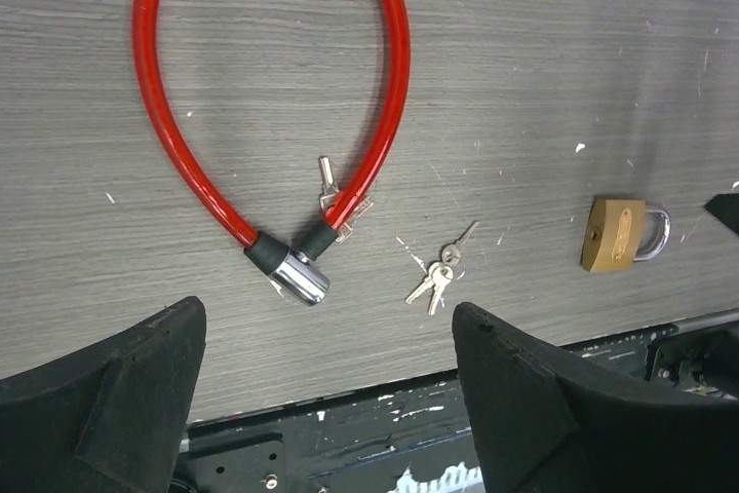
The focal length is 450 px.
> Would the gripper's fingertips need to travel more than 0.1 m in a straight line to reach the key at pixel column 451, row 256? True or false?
true
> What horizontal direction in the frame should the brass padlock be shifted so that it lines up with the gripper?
left
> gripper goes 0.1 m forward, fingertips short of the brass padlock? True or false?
true
